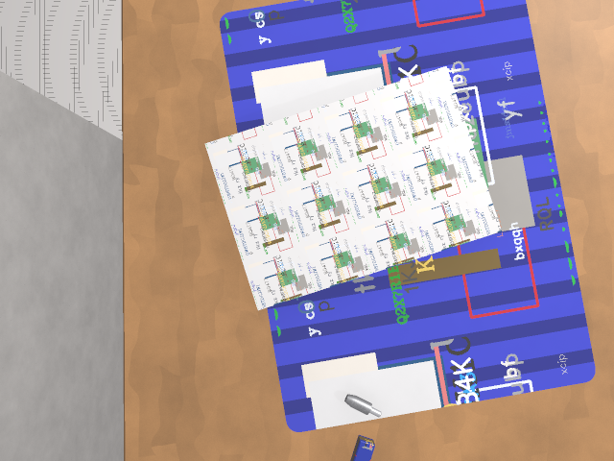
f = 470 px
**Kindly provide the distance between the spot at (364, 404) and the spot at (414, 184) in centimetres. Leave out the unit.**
19.5

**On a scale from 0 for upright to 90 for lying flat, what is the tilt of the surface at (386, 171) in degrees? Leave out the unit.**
90

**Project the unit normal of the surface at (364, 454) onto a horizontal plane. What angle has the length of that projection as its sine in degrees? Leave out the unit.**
0

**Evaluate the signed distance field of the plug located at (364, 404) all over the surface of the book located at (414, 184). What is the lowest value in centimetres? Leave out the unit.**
9.5

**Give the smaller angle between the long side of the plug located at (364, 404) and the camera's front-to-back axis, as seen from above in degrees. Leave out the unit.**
64

